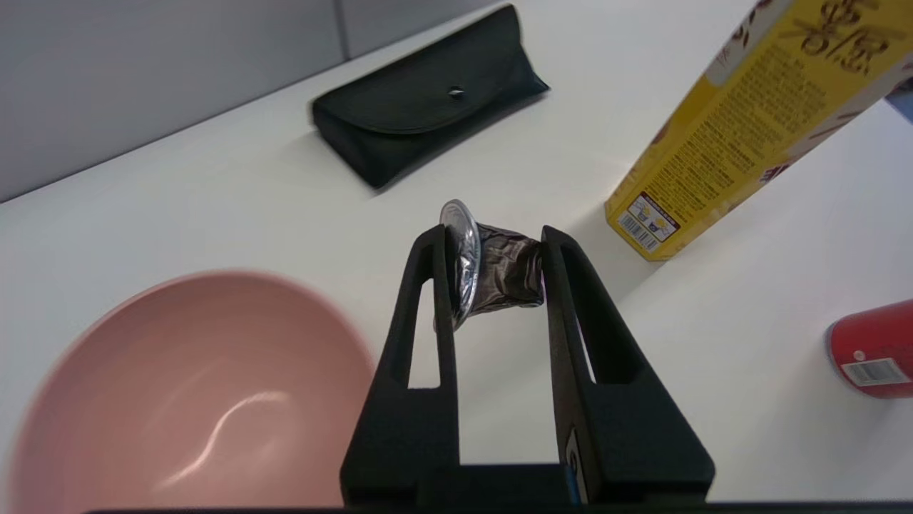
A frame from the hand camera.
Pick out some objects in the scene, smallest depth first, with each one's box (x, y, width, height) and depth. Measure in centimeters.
1. yellow snack box: [606, 0, 307, 261], 18.1 cm
2. pink bowl: [9, 271, 363, 243], 25.5 cm
3. red can: [825, 300, 88, 98], 27.4 cm

